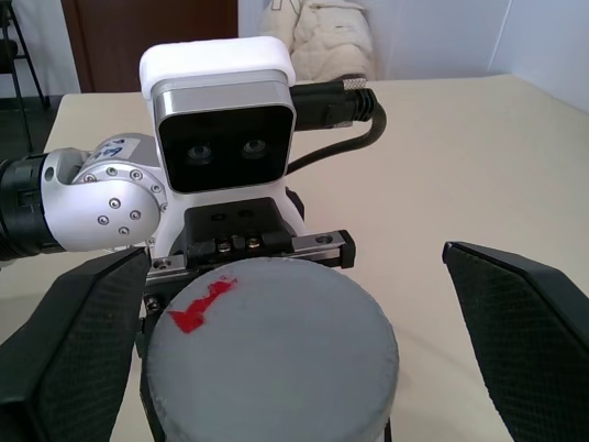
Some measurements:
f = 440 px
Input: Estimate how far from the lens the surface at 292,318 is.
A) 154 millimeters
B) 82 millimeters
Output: B) 82 millimeters
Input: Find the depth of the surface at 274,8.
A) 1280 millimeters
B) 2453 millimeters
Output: A) 1280 millimeters
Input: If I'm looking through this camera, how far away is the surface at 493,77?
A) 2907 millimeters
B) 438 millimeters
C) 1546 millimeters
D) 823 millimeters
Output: D) 823 millimeters
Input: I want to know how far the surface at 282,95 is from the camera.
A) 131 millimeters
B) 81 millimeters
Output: A) 131 millimeters
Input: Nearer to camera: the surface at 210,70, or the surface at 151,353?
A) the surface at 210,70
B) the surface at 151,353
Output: B) the surface at 151,353
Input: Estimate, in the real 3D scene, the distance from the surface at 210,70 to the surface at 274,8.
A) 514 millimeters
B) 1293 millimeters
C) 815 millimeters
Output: B) 1293 millimeters
